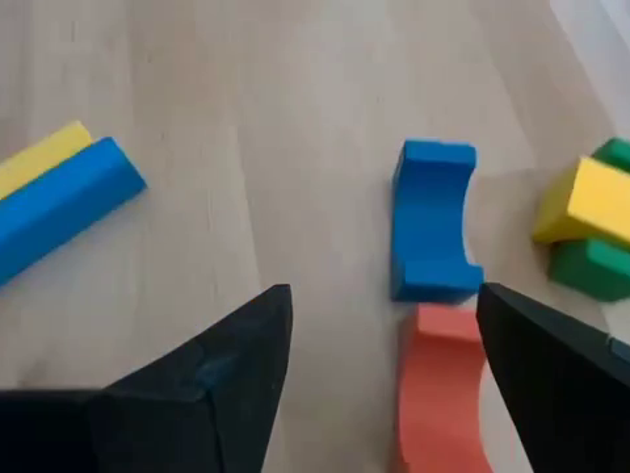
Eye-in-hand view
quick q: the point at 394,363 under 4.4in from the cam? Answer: No
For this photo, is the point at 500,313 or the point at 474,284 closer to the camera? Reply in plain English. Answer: Should be the point at 500,313.
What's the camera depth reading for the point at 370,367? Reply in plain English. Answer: About 6.6in from the camera.
